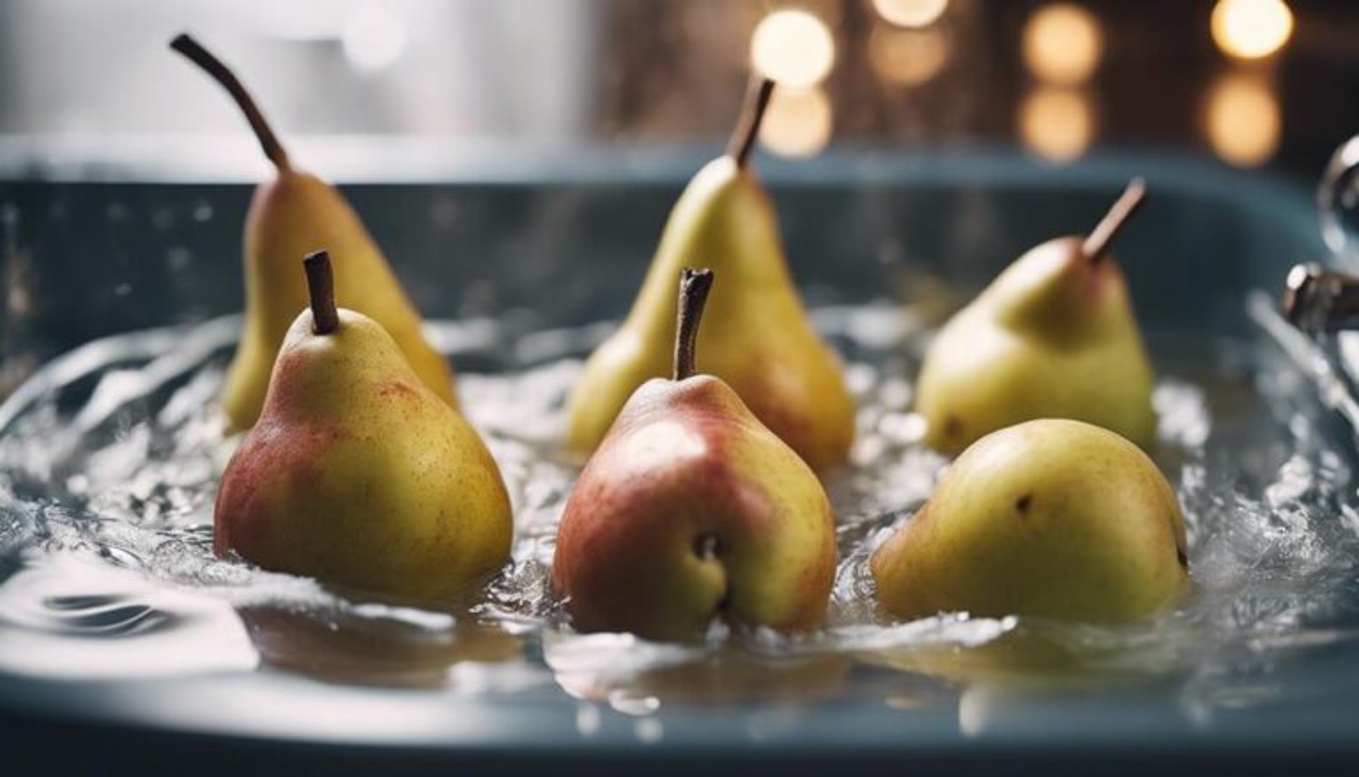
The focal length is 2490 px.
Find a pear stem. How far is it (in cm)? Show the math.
Pixel: (236, 94)
Endpoints: (183, 34), (287, 169)
Span in the image = √((287 - 183)² + (169 - 34)²) = 170 px
Physical span ≈ 4.2 cm
Depth = focal length × physical span / span in the image = 2490 × 4.2 / 170 = 61.5 cm
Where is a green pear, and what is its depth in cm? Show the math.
Pixel: (276, 269)
Endpoints: (188, 36), (450, 404)
Span in the image = √((450 - 188)² + (404 - 36)²) = 452 px
Physical span ≈ 11.5 cm
Depth = focal length × physical span / span in the image = 2490 × 11.5 / 452 = 63.4 cm
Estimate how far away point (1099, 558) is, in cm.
50.7
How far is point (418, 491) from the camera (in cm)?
52.4
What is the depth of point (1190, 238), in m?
0.79
